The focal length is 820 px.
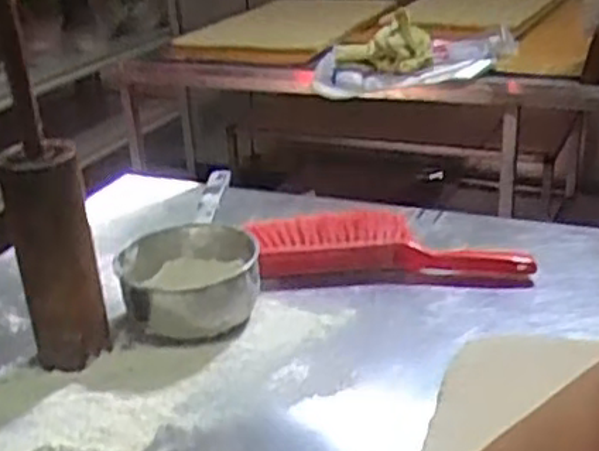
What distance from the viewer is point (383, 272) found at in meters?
1.060

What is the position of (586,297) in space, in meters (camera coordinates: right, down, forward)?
(0.339, 0.085, 0.979)

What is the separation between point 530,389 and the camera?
2.626 feet

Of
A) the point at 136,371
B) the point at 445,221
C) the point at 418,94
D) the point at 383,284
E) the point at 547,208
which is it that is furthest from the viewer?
the point at 547,208

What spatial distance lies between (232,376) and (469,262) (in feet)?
1.129

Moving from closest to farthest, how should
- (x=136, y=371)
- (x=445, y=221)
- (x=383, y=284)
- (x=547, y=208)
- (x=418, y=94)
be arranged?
(x=136, y=371) → (x=383, y=284) → (x=445, y=221) → (x=418, y=94) → (x=547, y=208)

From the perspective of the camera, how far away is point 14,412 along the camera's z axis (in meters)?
0.844

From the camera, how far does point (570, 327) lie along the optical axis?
0.912 m

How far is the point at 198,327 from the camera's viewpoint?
0.932 meters

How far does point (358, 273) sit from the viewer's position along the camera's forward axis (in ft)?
3.454

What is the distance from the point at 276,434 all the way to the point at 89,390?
0.217m

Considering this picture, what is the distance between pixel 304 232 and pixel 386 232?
4.16 inches

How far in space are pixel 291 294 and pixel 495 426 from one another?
1.142 ft

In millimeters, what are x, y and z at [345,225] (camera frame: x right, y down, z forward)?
(59, 0, 1067)

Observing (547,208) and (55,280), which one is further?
(547,208)

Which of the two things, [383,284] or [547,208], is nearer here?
[383,284]

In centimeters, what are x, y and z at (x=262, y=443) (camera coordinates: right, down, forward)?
(-3.6, 20.7, 77.6)

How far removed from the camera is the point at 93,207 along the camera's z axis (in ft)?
4.961

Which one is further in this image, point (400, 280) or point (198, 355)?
point (400, 280)

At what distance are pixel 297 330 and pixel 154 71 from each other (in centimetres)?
164.4

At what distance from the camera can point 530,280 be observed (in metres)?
1.018

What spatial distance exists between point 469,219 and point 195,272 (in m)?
0.402

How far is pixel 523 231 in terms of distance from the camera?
44.00 inches
